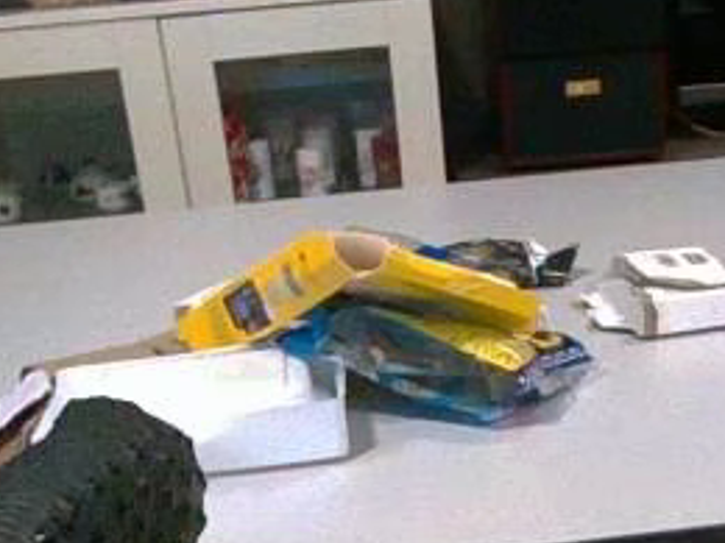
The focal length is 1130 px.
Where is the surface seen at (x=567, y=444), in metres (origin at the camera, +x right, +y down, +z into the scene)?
(0.095, 0.079, 0.511)

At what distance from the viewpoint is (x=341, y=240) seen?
1.702 feet

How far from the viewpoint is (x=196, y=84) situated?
152.3cm

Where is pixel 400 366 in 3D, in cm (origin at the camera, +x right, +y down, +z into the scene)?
(1.9, 4.6, 54.7)

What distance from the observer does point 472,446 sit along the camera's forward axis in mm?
519

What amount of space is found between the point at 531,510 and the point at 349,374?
0.627 feet

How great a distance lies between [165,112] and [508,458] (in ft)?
3.662

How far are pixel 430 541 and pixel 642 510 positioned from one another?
3.40 inches

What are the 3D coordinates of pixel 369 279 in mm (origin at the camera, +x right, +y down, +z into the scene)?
(4, 4, 515)

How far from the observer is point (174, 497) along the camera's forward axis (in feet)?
0.317

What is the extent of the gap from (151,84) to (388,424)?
3.465 ft

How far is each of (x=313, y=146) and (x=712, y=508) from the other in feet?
3.914

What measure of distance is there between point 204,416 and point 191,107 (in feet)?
3.478

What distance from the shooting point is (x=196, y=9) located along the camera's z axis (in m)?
1.503

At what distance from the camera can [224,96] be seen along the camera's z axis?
1550 millimetres

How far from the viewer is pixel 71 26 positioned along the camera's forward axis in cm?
151.0

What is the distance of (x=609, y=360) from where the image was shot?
0.607 meters

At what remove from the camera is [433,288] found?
527mm
